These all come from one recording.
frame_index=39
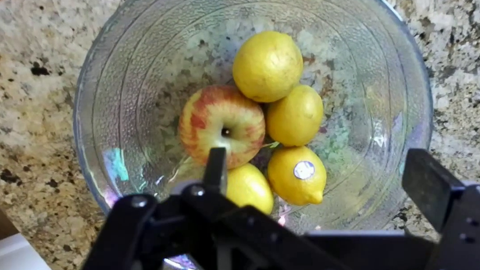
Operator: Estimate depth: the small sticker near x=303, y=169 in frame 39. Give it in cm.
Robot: Approx. 31.7 cm.
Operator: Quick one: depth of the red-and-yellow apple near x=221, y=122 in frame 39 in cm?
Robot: Approx. 29.1 cm.
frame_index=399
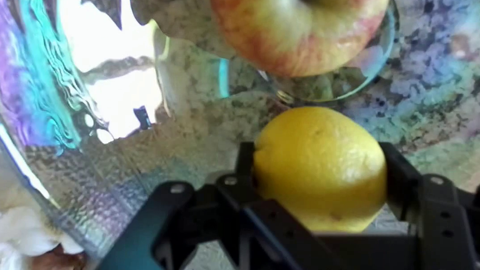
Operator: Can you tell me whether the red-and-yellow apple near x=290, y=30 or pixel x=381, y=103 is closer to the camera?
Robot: The red-and-yellow apple near x=290, y=30.
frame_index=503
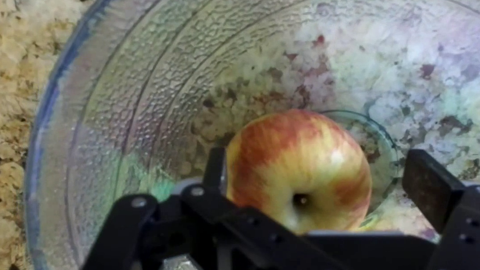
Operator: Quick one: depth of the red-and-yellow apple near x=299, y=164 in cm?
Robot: Approx. 15.1 cm.
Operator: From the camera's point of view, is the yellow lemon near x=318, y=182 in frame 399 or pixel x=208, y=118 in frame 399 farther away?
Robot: Pixel x=208, y=118 in frame 399.
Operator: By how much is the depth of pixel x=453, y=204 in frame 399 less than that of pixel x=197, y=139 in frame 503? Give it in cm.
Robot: 13.1 cm.
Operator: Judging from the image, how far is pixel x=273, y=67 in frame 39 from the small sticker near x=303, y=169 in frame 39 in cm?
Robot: Approx. 10.7 cm.
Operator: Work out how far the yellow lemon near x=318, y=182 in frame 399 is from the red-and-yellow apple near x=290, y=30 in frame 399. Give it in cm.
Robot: Approx. 6.3 cm.
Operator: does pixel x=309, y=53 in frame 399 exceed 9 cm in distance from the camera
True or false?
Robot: True.
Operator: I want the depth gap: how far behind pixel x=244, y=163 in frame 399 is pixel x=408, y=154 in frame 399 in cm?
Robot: Approx. 9.1 cm.
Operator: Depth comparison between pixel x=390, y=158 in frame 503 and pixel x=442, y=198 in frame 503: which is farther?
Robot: Pixel x=390, y=158 in frame 503.
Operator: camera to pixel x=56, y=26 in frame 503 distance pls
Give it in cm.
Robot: Approx. 21.9 cm.
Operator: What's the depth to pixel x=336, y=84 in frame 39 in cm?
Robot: Approx. 35.3 cm.
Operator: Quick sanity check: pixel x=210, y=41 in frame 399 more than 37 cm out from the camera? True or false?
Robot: False.
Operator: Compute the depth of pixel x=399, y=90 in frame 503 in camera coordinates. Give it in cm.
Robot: Approx. 21.0 cm.
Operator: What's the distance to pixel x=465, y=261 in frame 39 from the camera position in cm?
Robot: Approx. 7.4 cm.
